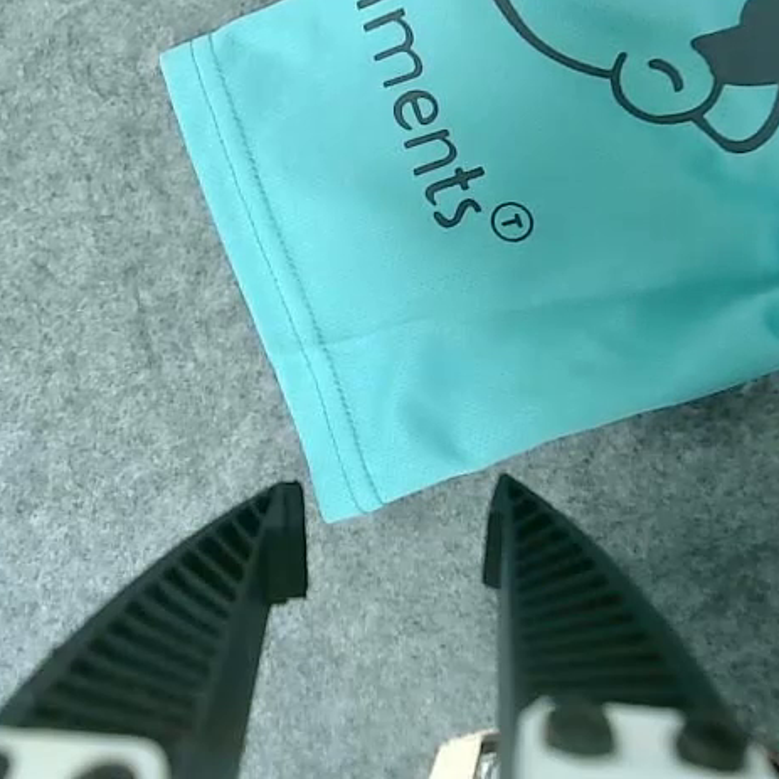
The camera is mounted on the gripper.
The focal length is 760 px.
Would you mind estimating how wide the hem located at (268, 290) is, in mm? 17 mm
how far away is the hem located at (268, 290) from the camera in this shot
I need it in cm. 21.8 cm
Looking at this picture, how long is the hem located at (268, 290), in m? 0.141 m
